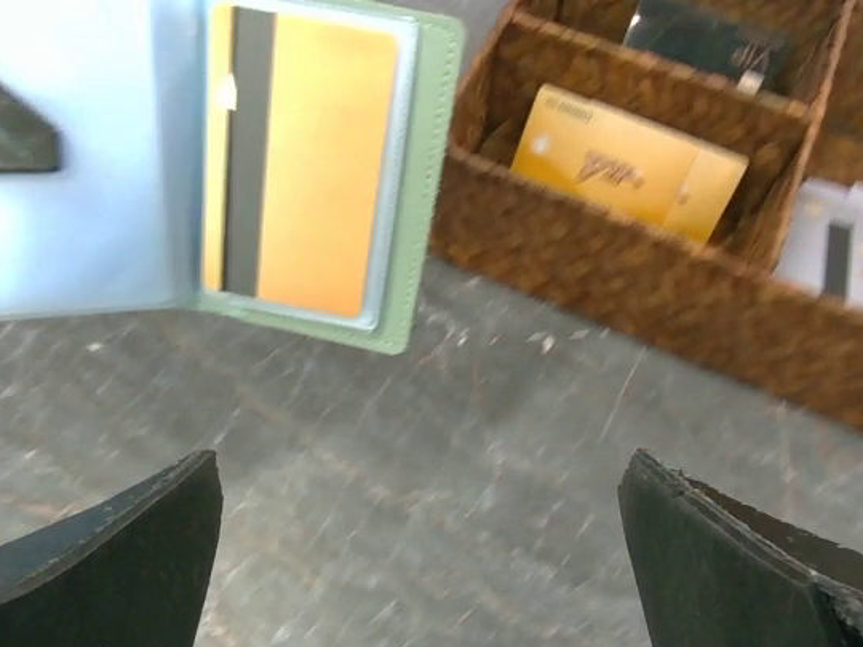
When rendering a z-buffer whose values increase with distance from the camera, which has the larger value, the wallet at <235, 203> or the gold card at <598, 152>?
the gold card
If a laser dot intended for the gold card at <598, 152> fell on the wallet, would the dot be off to the right or left of where it should be?
left
To keep the gold card at <598, 152> from colliding with the wallet, which sideways direction in the image should it not be moved, right or left?
left
A robot must accept the correct claim about distance to the camera. Which does it accept: the wallet is nearer or the gold card at <598, 152> is nearer?
the wallet is nearer
